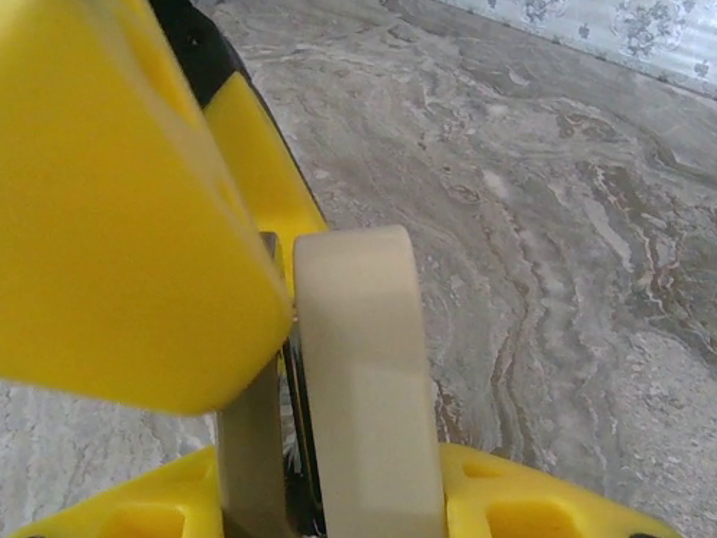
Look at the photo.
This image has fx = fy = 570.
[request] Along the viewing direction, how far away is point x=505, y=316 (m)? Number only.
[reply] 0.283
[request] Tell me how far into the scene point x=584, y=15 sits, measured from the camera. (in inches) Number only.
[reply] 21.9
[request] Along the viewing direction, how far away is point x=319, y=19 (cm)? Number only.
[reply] 60.6
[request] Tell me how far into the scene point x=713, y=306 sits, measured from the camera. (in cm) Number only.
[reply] 29.5
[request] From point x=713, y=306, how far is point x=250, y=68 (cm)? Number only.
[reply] 39.9
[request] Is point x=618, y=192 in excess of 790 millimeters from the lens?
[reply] No
